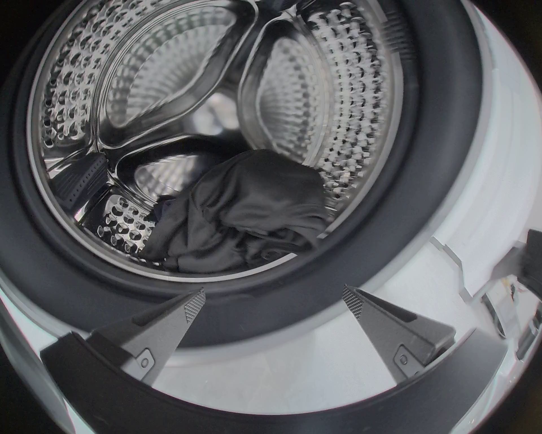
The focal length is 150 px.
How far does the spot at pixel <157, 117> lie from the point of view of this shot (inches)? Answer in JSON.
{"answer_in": 7.1}

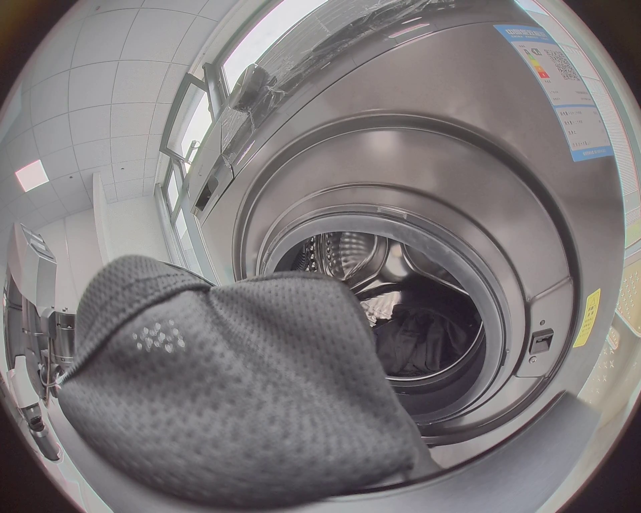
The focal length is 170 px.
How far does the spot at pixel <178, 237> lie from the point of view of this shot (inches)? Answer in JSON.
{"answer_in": 102.9}

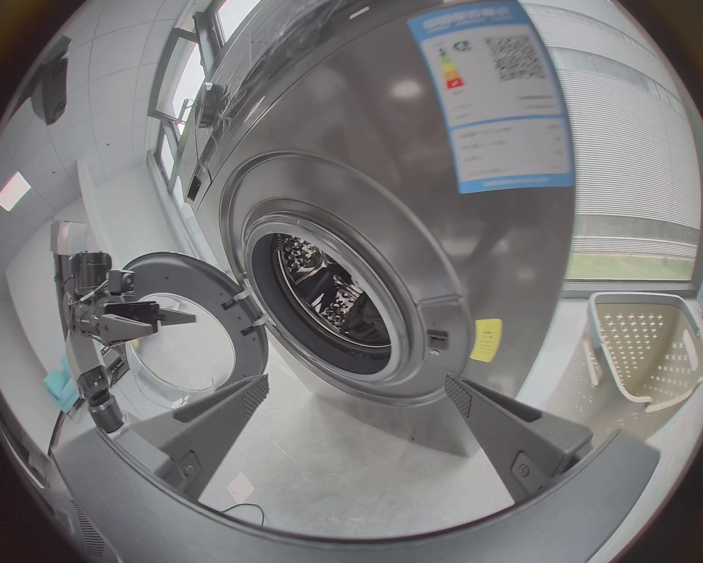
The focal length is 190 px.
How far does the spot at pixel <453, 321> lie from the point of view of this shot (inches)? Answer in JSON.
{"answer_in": 5.9}

